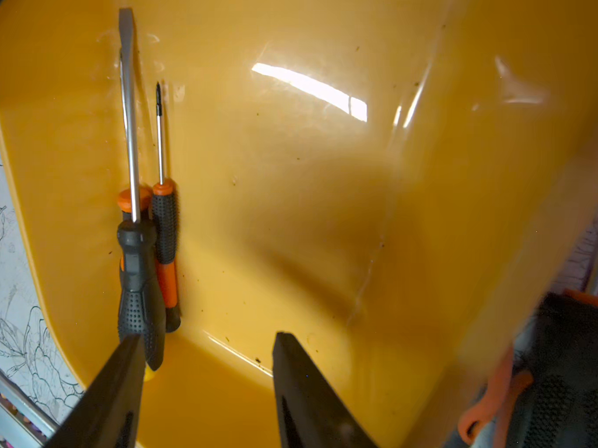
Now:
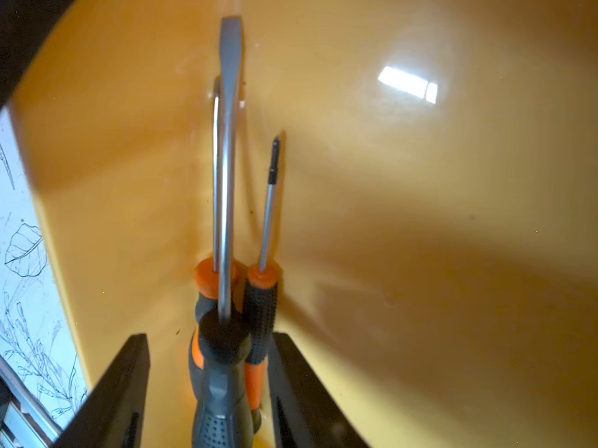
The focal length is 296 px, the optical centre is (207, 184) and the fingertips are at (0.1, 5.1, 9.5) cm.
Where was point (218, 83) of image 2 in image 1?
[121, 52]
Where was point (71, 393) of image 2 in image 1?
[25, 349]
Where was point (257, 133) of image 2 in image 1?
[150, 87]
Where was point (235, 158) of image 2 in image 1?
[135, 102]
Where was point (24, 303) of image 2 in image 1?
out of view
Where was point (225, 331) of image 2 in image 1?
[137, 224]
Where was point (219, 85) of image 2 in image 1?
[122, 53]
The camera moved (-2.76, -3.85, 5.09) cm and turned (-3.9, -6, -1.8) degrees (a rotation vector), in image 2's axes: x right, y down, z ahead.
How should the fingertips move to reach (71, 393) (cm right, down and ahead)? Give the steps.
Same point in image 1: (25, 349)
Lens distortion: small
Without the rotation = (25, 349) rotated by (3.9, 6, 1.8) degrees = (66, 311)
Shift in y = 311 - 393 = -82 px
Pixels from centre = 311 - 184 = 127 px
Depth = (focal length · move down - pixels from centre · move ahead) / shift = (296 · (-3.85) - 127 · 5.09) / (-82) = (-1139.6 - 646.43) / (-82) = -1786.03 / (-82) = 21.8 cm
Right of the camera ≈ -10.1 cm
Down from the camera ≈ 14.4 cm
Offset = (right, down, depth) - fingertips = (-10.1, 14.4, 21.8) - (0.1, 5.1, 9.5) = (-10.2, 9.3, 12.3) cm
If I closed now, would that point be between the fingertips? no
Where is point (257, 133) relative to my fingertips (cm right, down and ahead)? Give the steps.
Same point in image 1: (150, 87)
Lens distortion: small
Without the rotation = (150, 87) rotated by (3.9, 6, 1.8) degrees = (184, 64)
Shift in x = 184 - 257 = -73 px
Pixels from centre = 184 - 207 = -23 px
Depth = (focal length · move right - pixels from centre · move ahead) / shift = (296 · (-2.76) - (-23) · 5.09) / (-73) = (-816.96 - (-117.07)) / (-73) = -699.89 / (-73) = 9.6 cm
Right of the camera = (x - centre x) · depth / focal length = (257 - 207) · 9.6 / 296 = 1.6 cm
Down from the camera = (y - centre y) · depth / focal length = (133 - 184) · 9.6 / 296 = -1.7 cm
Offset = (right, down, depth) - fingertips = (1.6, -1.7, 9.6) - (0.1, 5.1, 9.5) = (1.5, -6.8, 0.1) cm
If I closed now, would that point be between the fingertips? no
